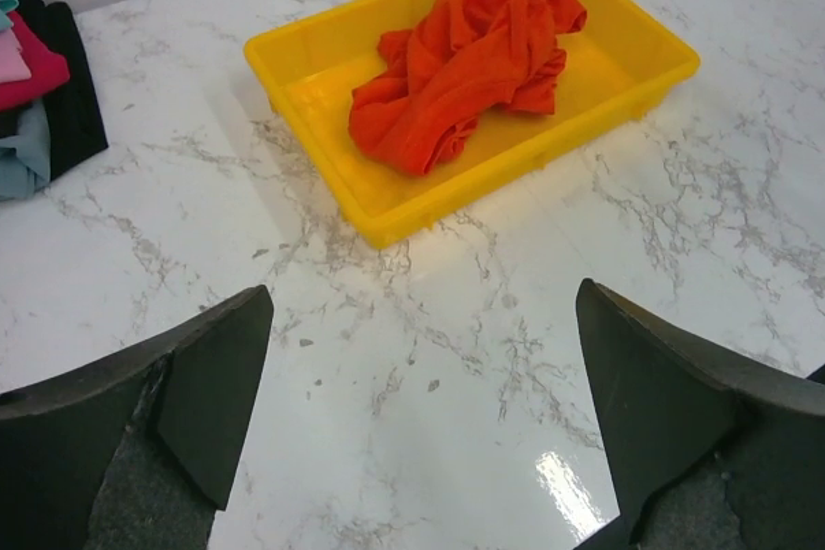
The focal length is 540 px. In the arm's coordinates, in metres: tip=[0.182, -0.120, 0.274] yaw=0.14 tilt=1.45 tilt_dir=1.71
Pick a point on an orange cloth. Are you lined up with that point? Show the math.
Orange cloth: pixel (482, 51)
Going straight down, the gripper lands at: (413, 464)
Offset right in the picture ~ 0.055 m
Offset up in the picture ~ 0.327 m
Picture right, in the arm's axes = (cos(yaw), sin(yaw)) = (cos(0.14), sin(0.14)) = (0.990, 0.140)
Picture up, in the arm's axes = (-sin(yaw), cos(yaw)) = (-0.140, 0.990)
Move = offset right * picture right + offset up * picture up = 0.055 * (0.990, 0.140) + 0.327 * (-0.140, 0.990) = (0.009, 0.331) m
Target = tip + move = (0.182, -0.120) + (0.009, 0.331) = (0.191, 0.211) m
Distance to move = sqrt(0.009**2 + 0.331**2) = 0.331 m
Lined up (within 0.02 m)? 0.331 >= 0.02, so no
